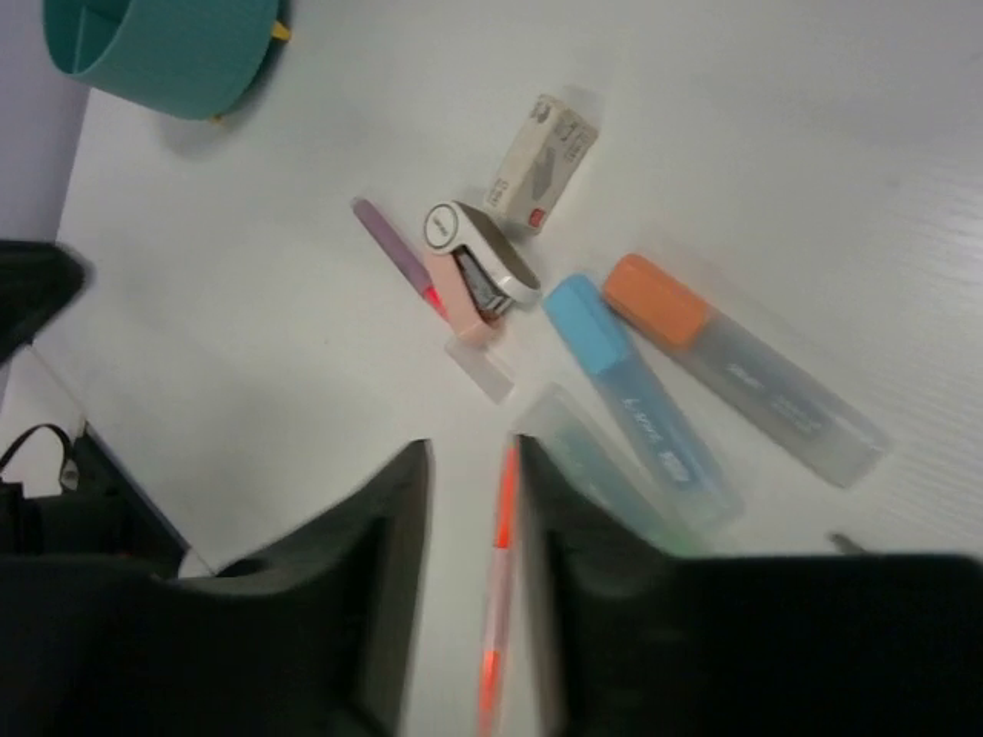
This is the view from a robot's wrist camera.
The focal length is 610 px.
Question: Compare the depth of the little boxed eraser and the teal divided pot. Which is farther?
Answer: That would be the teal divided pot.

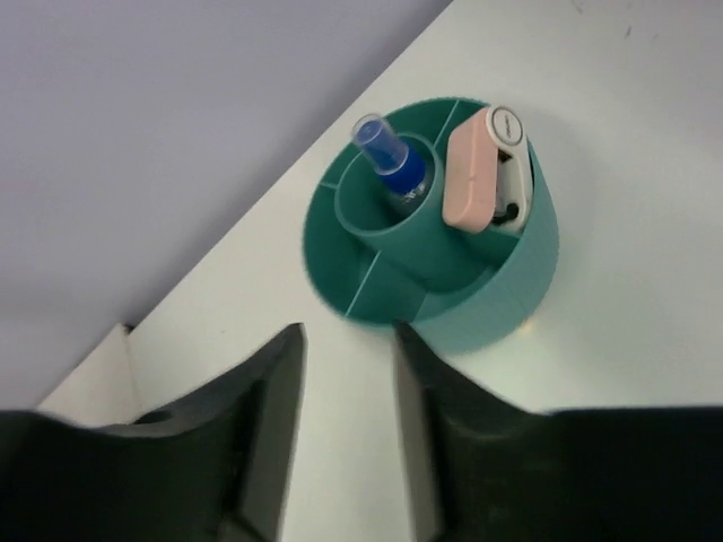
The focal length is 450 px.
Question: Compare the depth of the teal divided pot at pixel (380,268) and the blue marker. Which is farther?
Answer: That would be the teal divided pot.

